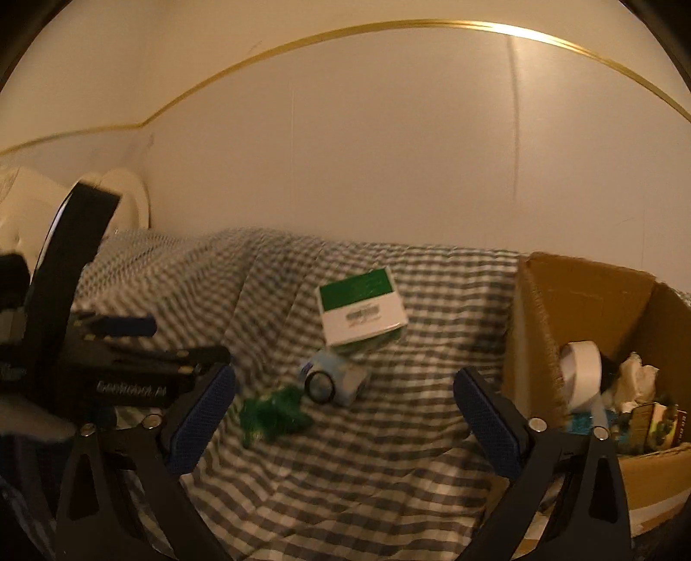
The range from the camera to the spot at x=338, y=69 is 35.0 centimeters.
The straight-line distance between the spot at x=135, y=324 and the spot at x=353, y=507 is 19.7 centimeters.
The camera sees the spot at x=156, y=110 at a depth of 52.7 centimeters.
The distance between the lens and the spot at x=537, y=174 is 31.8 centimeters.
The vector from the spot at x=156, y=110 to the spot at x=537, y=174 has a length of 101.9 centimeters.
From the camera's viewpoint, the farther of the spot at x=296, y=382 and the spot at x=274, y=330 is the spot at x=274, y=330.
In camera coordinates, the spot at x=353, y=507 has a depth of 13.7 centimeters.
